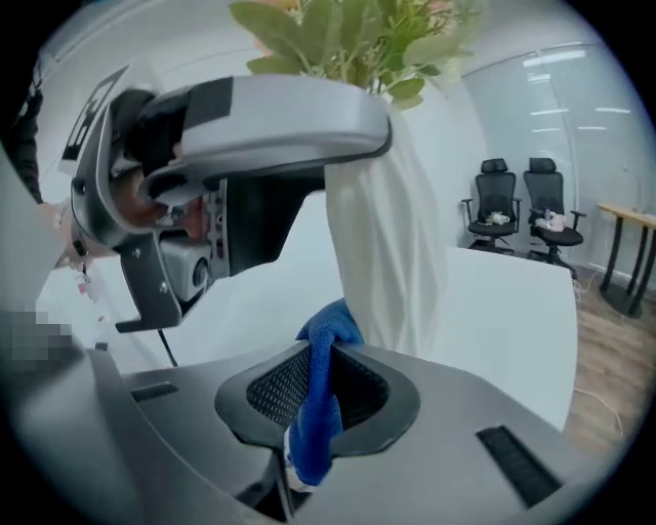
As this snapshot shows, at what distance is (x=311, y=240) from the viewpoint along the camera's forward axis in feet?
2.780

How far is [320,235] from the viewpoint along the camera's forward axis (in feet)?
2.804

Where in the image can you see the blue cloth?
(316, 410)

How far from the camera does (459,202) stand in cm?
139.2

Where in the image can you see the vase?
(388, 246)

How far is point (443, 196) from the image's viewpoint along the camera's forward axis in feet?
4.079

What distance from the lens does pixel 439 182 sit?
3.892 feet

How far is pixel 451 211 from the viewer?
1.346 m

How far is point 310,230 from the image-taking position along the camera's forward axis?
2.732ft

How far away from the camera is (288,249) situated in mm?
806

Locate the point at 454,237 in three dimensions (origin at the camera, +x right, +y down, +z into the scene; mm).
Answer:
(1457, -291, 1452)
